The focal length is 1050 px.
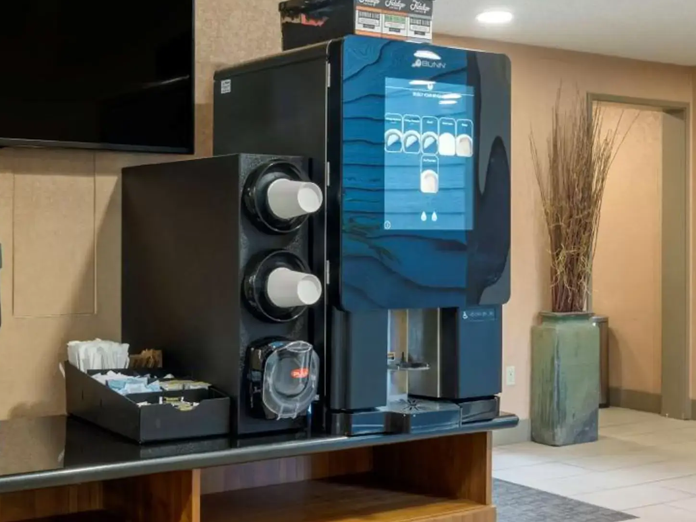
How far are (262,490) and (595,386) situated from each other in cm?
439

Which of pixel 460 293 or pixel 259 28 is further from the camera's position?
pixel 259 28

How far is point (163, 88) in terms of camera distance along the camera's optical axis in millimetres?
2702

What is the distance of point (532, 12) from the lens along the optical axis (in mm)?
5579

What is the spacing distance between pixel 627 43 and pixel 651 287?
6.68 ft

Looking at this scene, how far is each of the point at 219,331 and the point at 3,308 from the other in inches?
24.0

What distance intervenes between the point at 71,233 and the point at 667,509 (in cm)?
357

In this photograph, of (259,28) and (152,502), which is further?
(259,28)

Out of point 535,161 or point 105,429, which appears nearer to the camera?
point 105,429

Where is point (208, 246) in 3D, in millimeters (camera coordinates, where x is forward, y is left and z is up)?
(2304, 308, 31)

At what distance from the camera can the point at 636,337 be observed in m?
7.94

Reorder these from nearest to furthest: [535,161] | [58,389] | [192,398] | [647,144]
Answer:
[192,398] < [58,389] < [535,161] < [647,144]

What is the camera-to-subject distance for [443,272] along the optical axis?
2459 millimetres

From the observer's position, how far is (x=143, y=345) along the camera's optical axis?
2573 mm

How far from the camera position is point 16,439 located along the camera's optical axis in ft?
7.10

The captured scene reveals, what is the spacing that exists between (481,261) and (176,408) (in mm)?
826

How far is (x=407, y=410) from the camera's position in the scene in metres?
2.40

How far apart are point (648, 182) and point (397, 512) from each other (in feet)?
19.3

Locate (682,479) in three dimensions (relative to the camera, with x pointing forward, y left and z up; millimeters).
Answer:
(5747, -1753, -1151)

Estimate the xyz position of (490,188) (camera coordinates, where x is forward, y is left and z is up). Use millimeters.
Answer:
(2540, -336, 173)

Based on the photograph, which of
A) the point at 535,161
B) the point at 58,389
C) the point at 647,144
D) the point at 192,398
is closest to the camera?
the point at 192,398

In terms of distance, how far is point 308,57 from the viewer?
2.37m

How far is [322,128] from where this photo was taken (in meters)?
2.34
